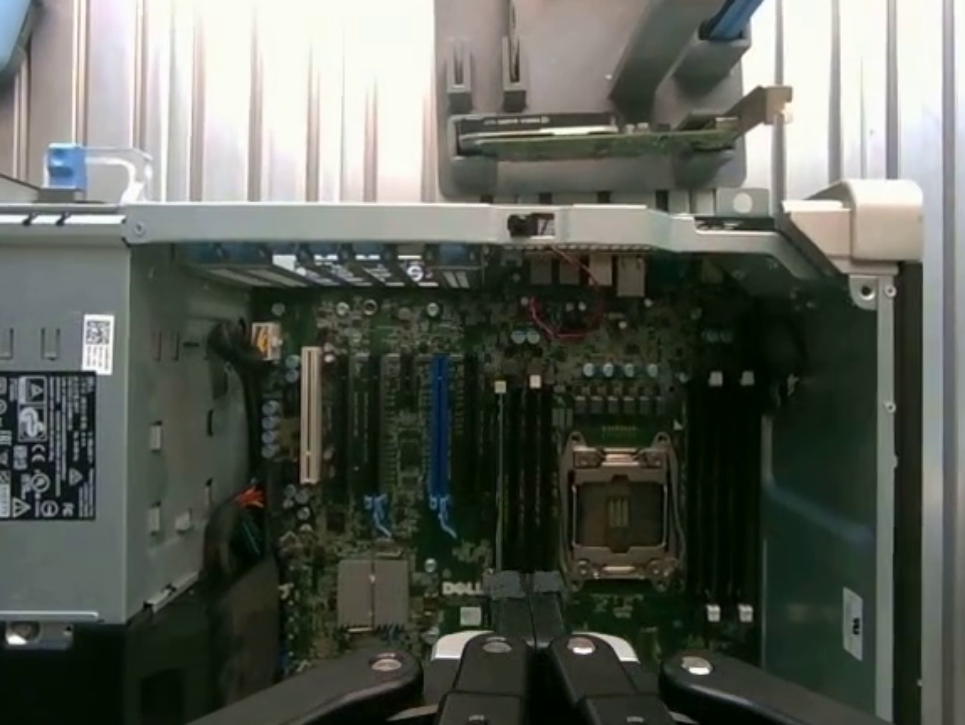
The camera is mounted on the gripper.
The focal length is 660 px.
the CPU socket grasp width: 3.0 inches.
the CPU socket depth value: 16.8 inches.
